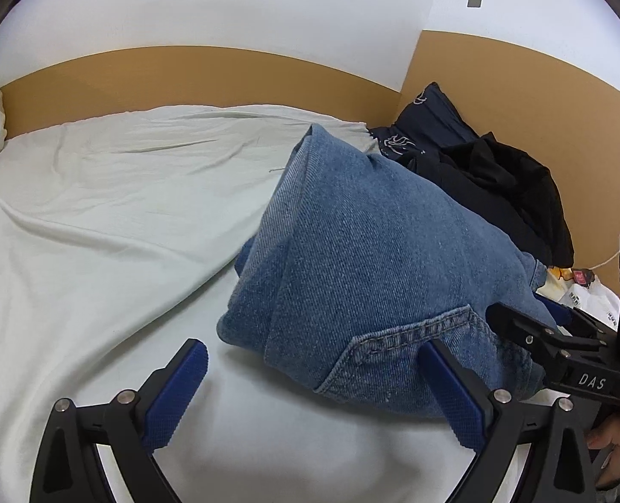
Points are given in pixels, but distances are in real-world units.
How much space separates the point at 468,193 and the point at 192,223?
1.005ft

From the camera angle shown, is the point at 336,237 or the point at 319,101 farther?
the point at 319,101

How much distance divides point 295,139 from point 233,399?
537 millimetres

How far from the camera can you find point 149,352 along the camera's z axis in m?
0.116

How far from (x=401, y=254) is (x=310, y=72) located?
879 mm

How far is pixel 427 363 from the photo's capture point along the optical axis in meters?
0.090

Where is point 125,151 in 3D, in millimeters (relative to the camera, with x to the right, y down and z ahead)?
(-296, -166, 324)

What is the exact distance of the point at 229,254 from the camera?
0.197 metres

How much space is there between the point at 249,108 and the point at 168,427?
2.601ft

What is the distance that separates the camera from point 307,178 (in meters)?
0.101

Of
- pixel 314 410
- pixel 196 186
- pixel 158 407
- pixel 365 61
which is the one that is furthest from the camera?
pixel 365 61

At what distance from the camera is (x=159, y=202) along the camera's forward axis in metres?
0.228

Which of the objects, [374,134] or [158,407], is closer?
[158,407]

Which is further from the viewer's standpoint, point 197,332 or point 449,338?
point 197,332

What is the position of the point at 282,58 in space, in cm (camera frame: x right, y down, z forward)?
(-8.9, -62.5, 67.7)

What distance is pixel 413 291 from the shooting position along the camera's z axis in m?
0.099

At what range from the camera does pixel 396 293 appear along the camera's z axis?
0.098 metres

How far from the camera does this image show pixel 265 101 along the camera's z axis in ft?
2.473

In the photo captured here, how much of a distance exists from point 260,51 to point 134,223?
29.66 inches

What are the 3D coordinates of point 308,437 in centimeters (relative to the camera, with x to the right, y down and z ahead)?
(-0.1, 9.0, 10.4)

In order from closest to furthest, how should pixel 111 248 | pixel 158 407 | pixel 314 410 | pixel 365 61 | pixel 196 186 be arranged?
pixel 158 407
pixel 314 410
pixel 111 248
pixel 196 186
pixel 365 61

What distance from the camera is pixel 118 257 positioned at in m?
0.155

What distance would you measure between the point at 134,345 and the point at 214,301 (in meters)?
0.060
